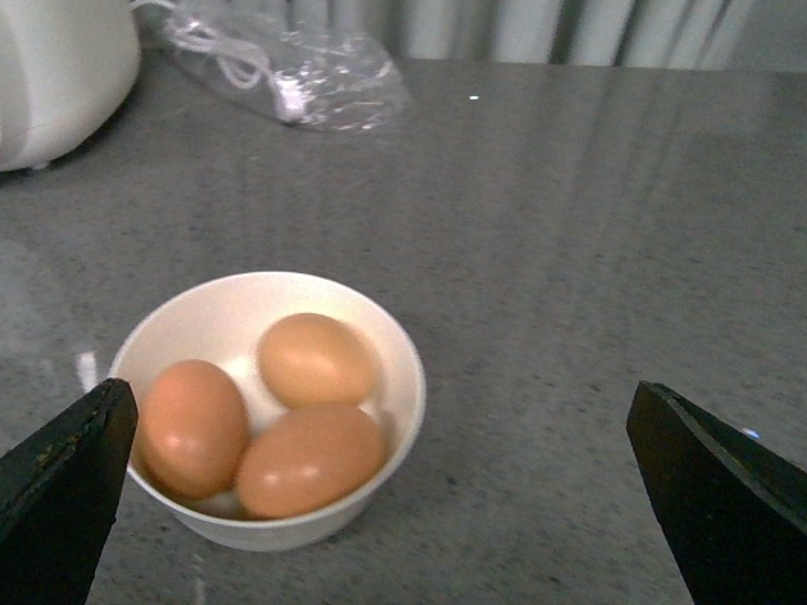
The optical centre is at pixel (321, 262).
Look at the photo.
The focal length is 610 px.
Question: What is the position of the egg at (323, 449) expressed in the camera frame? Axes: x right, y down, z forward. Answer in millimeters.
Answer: [0, 65, 210]

